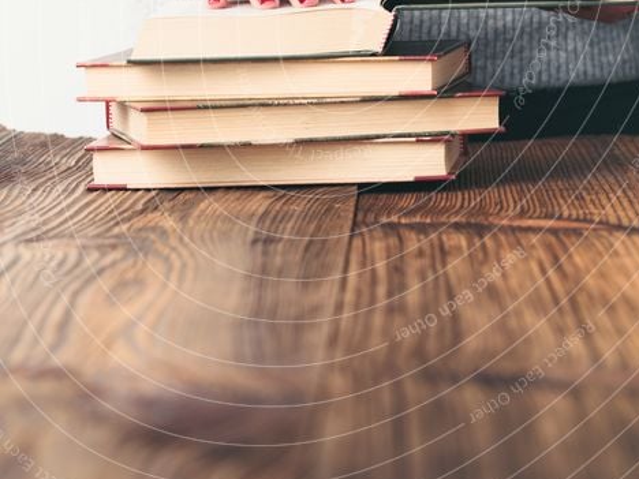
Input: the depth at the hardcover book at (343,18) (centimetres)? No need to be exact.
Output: 90 cm
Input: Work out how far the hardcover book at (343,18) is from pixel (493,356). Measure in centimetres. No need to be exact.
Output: 26 cm
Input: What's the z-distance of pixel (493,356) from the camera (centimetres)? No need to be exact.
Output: 70 cm
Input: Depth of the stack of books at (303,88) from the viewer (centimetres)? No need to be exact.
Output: 89 cm
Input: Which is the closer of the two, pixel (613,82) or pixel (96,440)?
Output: pixel (96,440)
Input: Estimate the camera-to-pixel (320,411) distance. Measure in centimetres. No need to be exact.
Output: 67 cm
